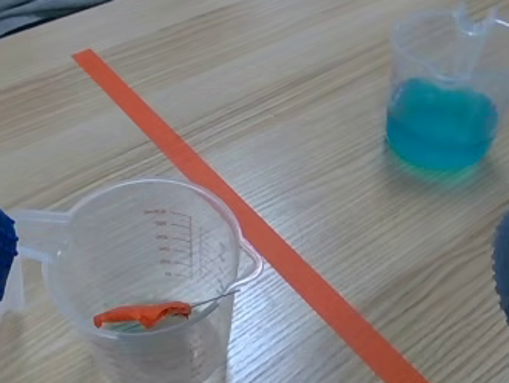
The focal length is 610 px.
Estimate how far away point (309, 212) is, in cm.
41.3
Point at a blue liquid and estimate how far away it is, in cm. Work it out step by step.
Pixel: (440, 128)
Edge pixels: (387, 116), (493, 138)
Size in pixels = √((493 − 387)² + (138 − 116)²) = 108 px
Physical size ≈ 7.4 cm
Depth = focal length × physical size ÷ size in pixels = 610 × 7.4 ÷ 108 = 41.8 cm
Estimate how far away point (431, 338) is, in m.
0.348
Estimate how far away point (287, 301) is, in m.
0.365
